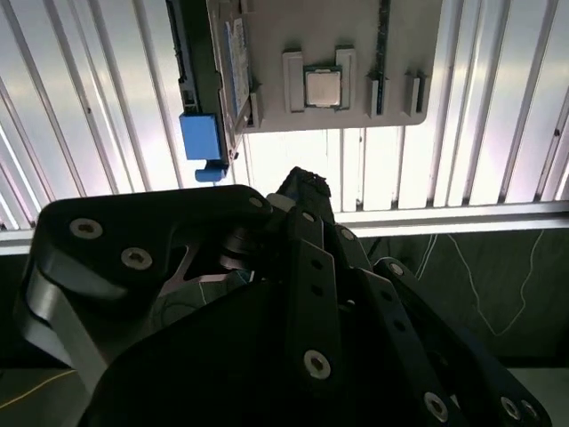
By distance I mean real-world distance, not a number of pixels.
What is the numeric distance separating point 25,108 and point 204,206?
374mm

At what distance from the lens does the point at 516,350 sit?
1766 mm

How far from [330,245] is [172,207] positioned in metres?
0.06

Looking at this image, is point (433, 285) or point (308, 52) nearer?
point (308, 52)

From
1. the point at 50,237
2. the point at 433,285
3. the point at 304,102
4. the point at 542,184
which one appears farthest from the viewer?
the point at 433,285

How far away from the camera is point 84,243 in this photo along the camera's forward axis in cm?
7.0

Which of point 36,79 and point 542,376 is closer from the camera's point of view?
point 36,79

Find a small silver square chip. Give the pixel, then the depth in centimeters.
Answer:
(322, 86), 32.4 centimeters

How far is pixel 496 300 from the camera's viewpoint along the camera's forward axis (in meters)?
1.60

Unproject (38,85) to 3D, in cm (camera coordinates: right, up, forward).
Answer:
(-24.4, 12.6, 34.9)

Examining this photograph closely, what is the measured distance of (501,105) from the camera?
0.35 meters

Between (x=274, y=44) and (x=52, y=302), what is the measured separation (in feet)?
0.98

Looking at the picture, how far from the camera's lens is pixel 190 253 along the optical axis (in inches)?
3.87

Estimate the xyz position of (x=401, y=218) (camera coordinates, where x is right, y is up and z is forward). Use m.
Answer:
(0.139, -0.008, 0.413)

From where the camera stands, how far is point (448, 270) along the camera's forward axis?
1509 mm

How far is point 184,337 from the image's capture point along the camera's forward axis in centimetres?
6.5

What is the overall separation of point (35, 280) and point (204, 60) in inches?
5.88

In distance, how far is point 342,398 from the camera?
62mm
